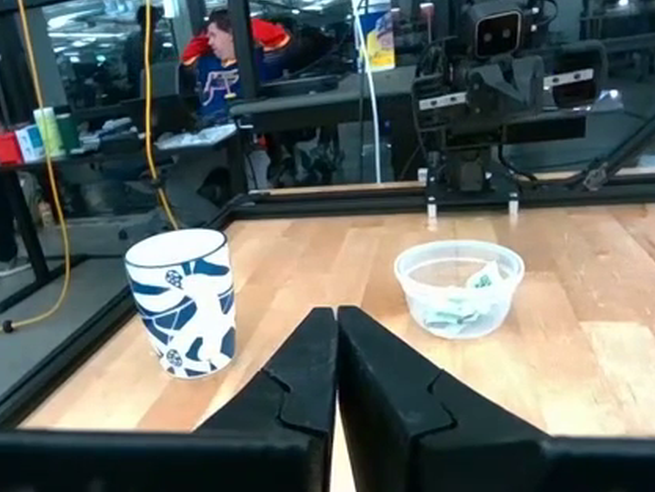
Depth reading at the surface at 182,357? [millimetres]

407

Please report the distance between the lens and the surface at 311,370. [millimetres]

75

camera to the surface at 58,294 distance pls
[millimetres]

2787

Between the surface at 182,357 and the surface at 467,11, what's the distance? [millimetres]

453

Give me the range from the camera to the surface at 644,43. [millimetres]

3403

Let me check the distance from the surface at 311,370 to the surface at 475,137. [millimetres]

680

